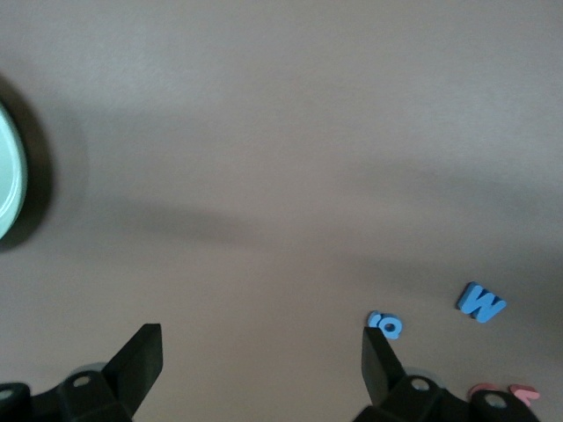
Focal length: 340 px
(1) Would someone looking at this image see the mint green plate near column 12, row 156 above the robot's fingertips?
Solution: Yes.
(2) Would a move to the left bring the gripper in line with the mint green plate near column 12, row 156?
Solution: Yes.
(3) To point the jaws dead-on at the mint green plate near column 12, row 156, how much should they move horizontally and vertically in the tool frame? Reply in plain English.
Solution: To line the gripper up with the mint green plate near column 12, row 156 in its own frame, it should move 226 millimetres left and 101 millimetres up.
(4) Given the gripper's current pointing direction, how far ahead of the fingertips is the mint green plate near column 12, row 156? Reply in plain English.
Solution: Moving straight along its axis, the tool tip reaches the level of the mint green plate near column 12, row 156 after 139 millimetres.
